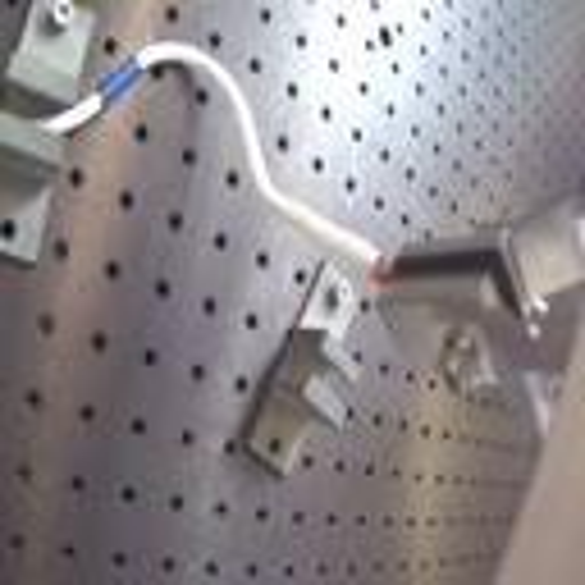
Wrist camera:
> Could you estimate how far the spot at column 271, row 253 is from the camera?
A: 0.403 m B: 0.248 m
B
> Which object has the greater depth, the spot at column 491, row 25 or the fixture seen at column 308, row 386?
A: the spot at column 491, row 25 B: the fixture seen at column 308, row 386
A
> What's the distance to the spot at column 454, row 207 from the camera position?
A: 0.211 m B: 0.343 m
B
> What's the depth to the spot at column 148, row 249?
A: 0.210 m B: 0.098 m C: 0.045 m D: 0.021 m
A
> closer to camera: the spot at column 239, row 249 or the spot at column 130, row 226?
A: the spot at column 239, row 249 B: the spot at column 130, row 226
B
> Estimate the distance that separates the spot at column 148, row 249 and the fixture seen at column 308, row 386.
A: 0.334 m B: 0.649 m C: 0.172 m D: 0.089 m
D
